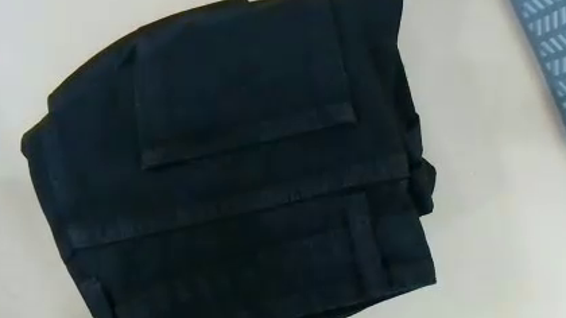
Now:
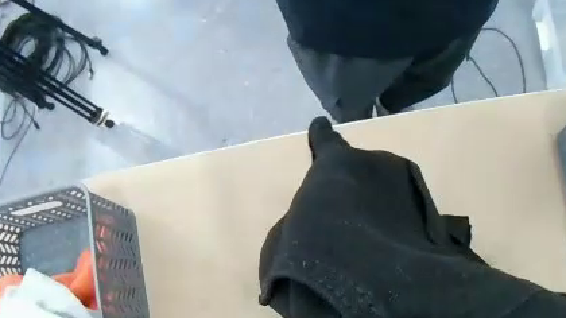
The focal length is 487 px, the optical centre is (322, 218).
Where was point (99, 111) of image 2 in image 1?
out of view
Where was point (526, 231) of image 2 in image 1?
[434, 0]
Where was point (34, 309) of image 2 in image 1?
out of view
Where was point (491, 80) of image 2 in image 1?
out of view
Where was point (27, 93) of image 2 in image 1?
out of view
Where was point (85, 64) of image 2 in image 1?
out of view
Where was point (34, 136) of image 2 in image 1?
out of view
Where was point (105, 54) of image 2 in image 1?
out of view
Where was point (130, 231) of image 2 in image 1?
out of view
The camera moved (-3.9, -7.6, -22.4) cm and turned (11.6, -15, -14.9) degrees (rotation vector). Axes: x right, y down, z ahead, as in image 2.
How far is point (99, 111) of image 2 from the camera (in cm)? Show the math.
Match in image 1: out of view, so can't triangulate
Depth by eye ≈ 147.2 cm
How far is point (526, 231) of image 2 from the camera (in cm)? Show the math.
Match in image 1: (434, 0)
Lens distortion: too large to triangulate
Depth by eye ≈ 55.2 cm
